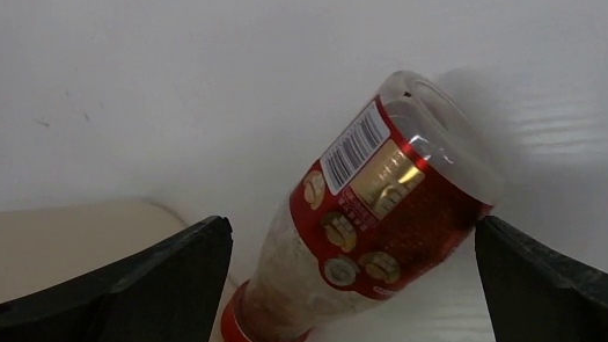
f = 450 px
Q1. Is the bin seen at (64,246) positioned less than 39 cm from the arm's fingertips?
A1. Yep

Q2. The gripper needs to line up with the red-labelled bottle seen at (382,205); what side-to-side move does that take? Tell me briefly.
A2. My estimate is 1.0 cm to the right.

